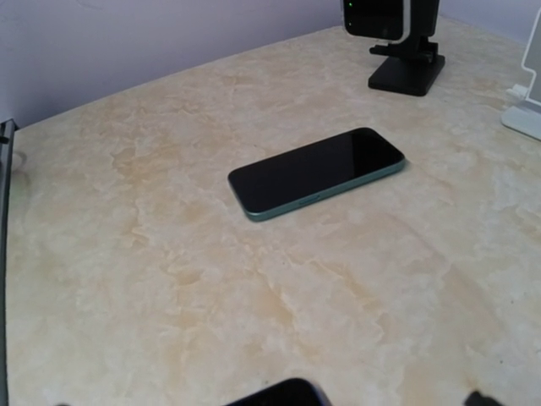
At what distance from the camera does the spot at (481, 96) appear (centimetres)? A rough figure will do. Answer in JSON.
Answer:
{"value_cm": 45}
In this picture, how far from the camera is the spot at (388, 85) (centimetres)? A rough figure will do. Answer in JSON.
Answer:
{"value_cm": 48}
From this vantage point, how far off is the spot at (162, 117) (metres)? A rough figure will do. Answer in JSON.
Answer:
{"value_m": 0.50}
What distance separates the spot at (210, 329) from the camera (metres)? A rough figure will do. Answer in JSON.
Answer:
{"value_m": 0.27}
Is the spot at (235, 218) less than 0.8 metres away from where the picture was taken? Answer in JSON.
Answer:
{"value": true}
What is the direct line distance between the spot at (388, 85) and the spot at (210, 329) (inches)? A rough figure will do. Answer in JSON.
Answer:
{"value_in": 14}
